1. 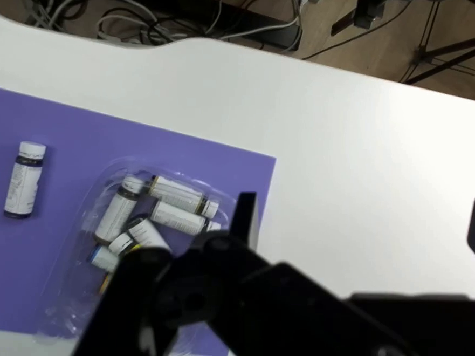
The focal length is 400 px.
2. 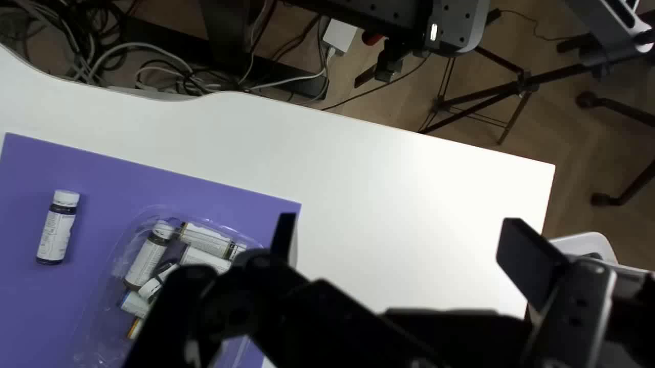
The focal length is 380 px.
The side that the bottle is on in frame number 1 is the left.
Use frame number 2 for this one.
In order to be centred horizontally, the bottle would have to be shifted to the right.
